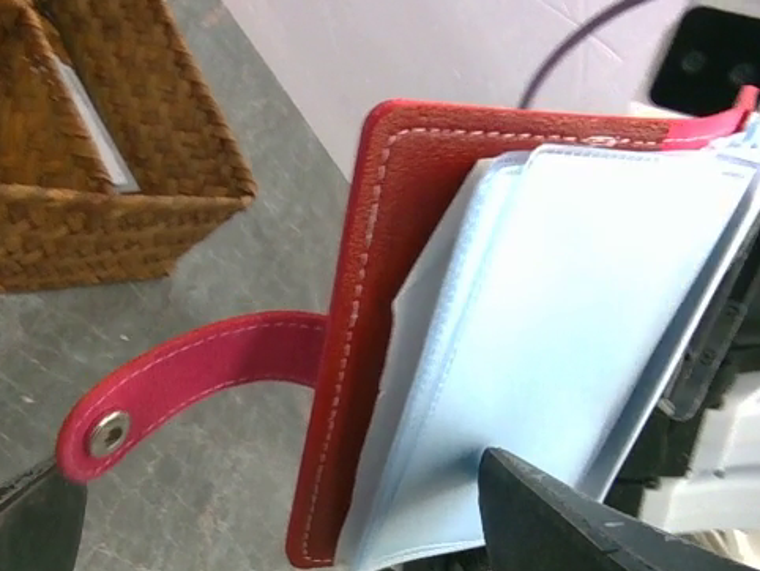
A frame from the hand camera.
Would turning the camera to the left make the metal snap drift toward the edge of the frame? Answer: no
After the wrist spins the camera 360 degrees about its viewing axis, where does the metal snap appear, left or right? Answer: left
